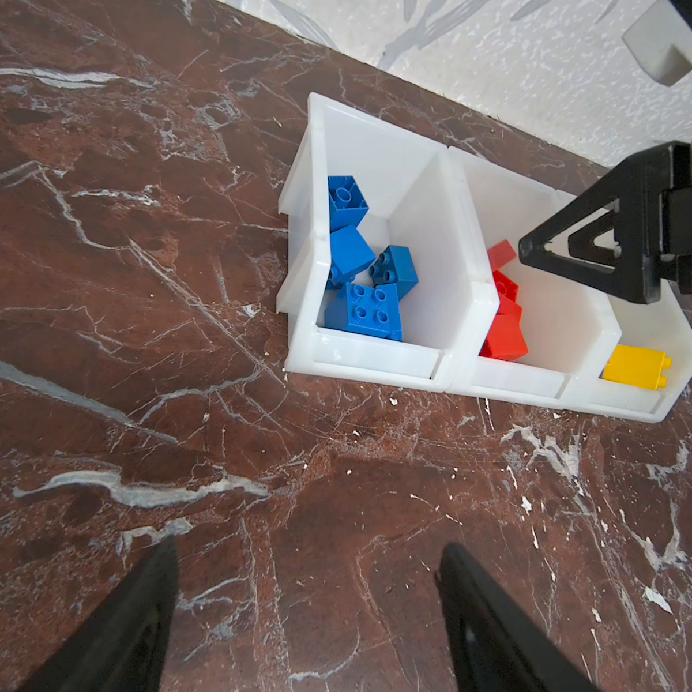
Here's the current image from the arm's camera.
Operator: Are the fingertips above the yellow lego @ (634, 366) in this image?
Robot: No.
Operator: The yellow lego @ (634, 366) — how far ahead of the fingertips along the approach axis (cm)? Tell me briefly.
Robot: 23.4 cm or so.
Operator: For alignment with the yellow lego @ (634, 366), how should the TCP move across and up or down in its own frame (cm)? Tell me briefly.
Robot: Go 29.2 cm right and 8.3 cm down.
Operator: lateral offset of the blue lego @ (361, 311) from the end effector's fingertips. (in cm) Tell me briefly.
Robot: From here, 3.9 cm right.
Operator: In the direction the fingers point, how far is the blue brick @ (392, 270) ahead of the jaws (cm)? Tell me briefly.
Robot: That'd be 23.5 cm.
